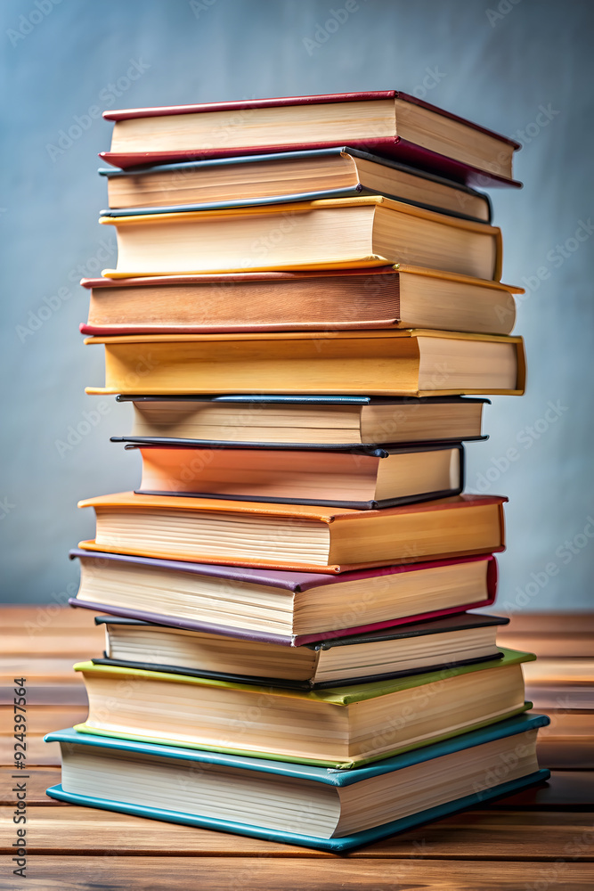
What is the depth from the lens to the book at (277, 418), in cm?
151.9
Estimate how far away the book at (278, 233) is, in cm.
151.8
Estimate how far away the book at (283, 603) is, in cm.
149.5
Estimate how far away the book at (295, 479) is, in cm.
152.9
